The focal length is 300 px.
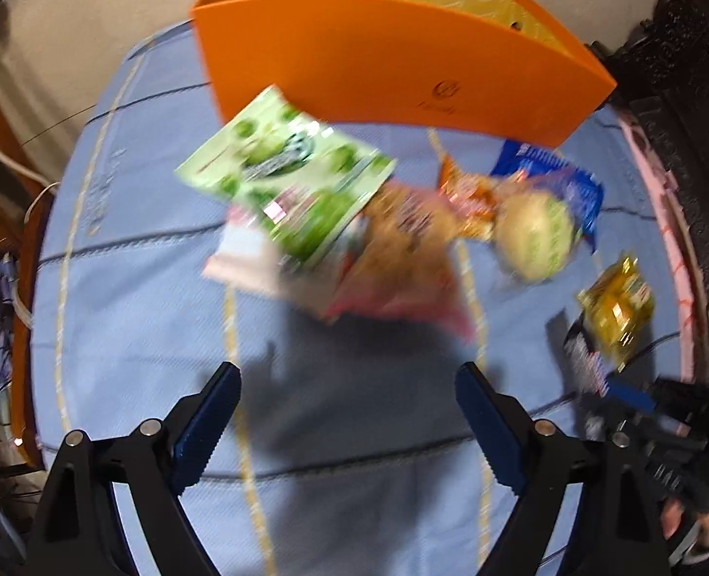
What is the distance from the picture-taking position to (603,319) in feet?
0.585

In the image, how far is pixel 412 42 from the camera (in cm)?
13.9

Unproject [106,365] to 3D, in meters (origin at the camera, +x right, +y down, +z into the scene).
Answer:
(-0.172, 0.054, 0.150)

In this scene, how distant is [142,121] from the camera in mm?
196

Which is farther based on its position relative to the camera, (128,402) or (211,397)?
(128,402)

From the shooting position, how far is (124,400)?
147 millimetres

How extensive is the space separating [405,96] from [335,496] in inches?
10.99

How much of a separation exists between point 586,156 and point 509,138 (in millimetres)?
134

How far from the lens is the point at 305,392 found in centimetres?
16.7

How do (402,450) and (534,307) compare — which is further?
(534,307)

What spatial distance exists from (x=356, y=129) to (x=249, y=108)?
8.7 cm

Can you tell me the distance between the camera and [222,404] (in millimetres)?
90

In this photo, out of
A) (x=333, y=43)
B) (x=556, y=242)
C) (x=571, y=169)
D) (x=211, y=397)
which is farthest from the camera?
(x=571, y=169)

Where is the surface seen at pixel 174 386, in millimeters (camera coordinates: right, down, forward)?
(-112, 62, 156)

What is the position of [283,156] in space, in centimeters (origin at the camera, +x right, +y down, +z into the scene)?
(-4.2, -7.8, 16.2)

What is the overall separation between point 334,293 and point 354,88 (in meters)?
0.148

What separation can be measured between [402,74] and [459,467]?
0.270 m

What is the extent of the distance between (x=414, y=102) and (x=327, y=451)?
0.251m

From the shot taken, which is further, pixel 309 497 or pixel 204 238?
pixel 204 238

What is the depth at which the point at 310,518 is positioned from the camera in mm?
147

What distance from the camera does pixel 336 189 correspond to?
159 mm

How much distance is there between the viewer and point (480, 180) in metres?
0.190

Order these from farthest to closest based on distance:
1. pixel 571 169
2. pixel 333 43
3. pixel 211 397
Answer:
1. pixel 571 169
2. pixel 333 43
3. pixel 211 397
